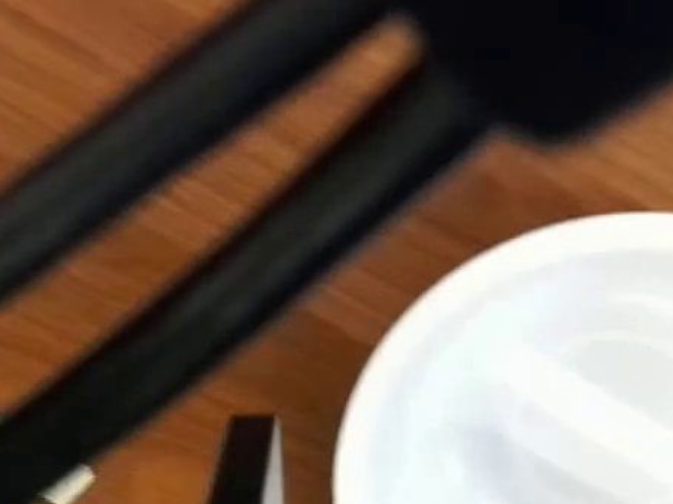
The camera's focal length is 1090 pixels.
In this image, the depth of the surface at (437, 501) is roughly 17.5 inches.
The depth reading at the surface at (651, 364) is 17.1 inches.
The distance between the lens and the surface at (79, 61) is 18.3 inches.
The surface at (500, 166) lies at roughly 17.7 inches from the camera.
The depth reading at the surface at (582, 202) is 17.5 inches.
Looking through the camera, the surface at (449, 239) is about 18.1 inches away.
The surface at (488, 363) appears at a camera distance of 17.1 inches.
